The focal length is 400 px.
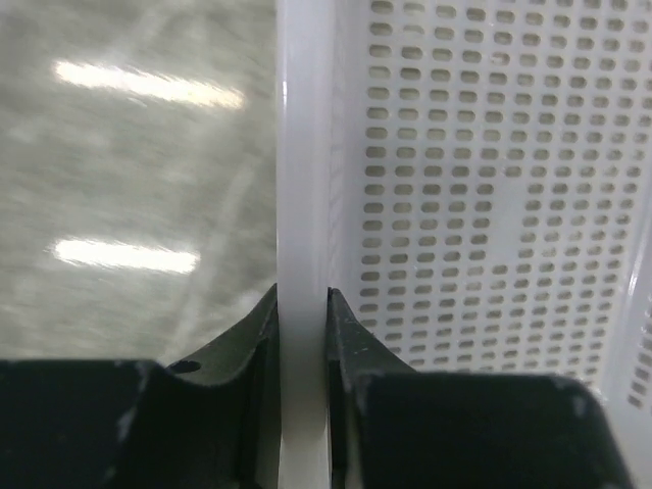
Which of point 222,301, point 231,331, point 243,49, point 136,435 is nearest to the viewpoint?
point 136,435

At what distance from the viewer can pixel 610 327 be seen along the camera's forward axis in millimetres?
269

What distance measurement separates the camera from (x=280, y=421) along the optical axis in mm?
104

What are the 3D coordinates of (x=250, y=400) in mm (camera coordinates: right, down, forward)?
(-13, 26, 66)

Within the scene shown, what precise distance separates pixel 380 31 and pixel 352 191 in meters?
0.08

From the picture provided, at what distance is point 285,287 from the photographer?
10.4cm

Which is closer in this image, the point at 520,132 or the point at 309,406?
the point at 309,406

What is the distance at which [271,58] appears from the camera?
0.19m

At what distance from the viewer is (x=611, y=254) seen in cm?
25.3

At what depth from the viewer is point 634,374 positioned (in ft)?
0.91

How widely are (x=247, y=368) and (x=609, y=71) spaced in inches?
10.03

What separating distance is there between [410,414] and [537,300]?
0.26m

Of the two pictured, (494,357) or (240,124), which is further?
(494,357)

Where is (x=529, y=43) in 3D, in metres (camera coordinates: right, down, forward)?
(0.106, -0.105, 0.208)

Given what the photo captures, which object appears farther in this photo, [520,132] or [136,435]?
[520,132]

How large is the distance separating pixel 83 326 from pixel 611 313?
32.6 cm

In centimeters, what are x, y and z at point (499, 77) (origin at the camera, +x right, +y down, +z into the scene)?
(9.1, -8.8, 20.9)

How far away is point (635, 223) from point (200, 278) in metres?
0.27

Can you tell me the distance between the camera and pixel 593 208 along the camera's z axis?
24.1cm

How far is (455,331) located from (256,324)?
0.586 feet

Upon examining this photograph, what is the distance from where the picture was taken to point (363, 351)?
0.09 meters

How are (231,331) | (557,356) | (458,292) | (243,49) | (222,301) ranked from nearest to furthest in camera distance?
1. (231,331)
2. (243,49)
3. (222,301)
4. (458,292)
5. (557,356)

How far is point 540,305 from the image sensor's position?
25.5cm
